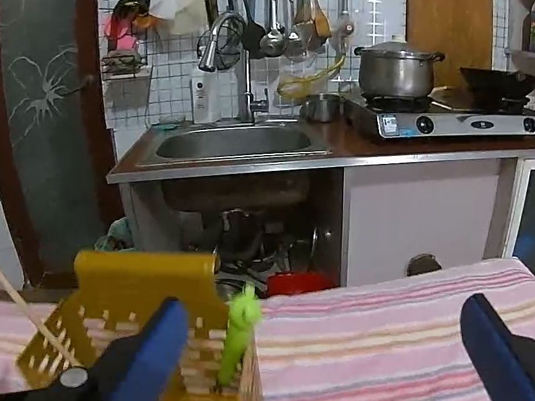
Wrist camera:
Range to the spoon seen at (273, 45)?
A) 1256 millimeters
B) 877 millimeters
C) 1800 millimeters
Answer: A
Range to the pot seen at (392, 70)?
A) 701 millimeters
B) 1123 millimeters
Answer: B
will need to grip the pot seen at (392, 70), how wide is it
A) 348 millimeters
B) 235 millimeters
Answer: B
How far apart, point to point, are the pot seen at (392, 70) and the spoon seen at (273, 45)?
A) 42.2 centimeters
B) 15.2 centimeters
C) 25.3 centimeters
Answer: A
